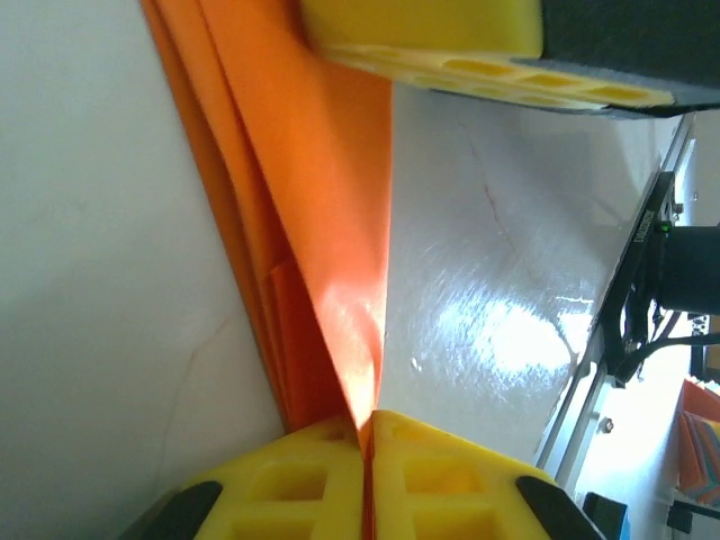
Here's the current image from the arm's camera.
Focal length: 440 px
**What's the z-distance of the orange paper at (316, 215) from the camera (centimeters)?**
8.1 centimeters

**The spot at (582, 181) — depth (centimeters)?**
21.3 centimeters

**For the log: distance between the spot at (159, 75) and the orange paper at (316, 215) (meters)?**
0.033 meters

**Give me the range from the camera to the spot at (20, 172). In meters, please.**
0.052 meters

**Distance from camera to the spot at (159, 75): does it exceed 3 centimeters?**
yep

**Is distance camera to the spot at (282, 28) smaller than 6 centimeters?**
nope

